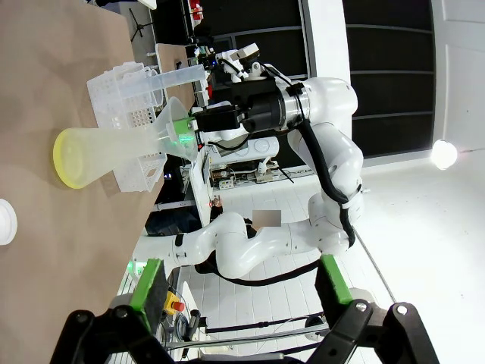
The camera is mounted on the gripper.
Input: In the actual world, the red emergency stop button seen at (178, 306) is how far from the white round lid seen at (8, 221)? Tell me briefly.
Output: approx 85.7 cm
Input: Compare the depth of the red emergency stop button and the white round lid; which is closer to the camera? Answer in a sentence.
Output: The white round lid is closer.
